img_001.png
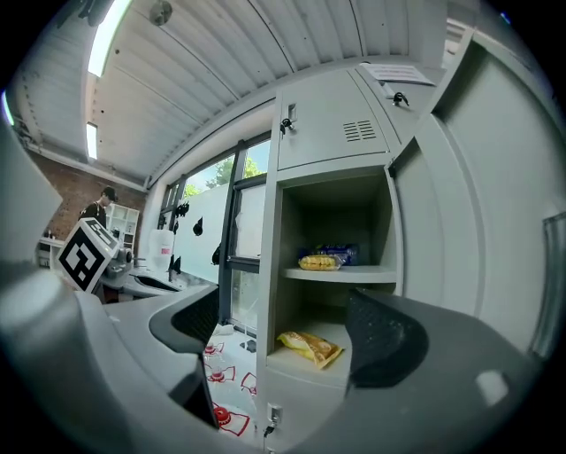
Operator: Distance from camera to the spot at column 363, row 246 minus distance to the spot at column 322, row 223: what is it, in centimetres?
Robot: -10.1
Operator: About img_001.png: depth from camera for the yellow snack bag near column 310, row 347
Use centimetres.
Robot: 23.2
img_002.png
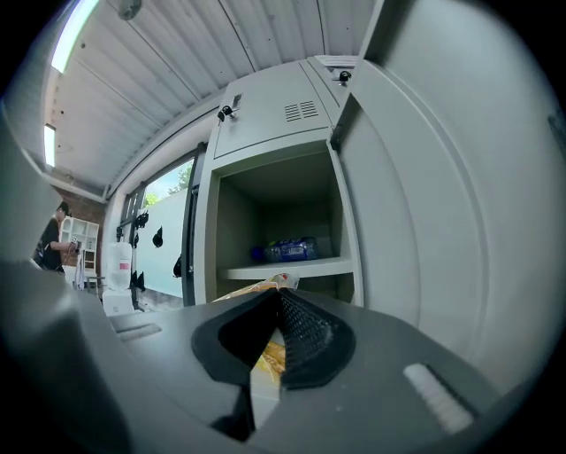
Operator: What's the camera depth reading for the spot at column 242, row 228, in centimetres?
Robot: 42.0
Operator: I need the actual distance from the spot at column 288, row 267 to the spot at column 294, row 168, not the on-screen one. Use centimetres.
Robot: 23.1
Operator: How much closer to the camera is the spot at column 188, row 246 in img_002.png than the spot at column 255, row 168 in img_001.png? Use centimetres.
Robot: 33.6
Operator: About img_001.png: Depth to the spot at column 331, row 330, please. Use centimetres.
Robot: 35.2
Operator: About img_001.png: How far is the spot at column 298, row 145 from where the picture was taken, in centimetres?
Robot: 30.6
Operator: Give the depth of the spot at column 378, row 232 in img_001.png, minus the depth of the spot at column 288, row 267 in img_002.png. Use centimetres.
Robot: 15.4
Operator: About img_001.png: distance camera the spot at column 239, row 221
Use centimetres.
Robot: 134.2
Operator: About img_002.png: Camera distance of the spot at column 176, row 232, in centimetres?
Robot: 125.8
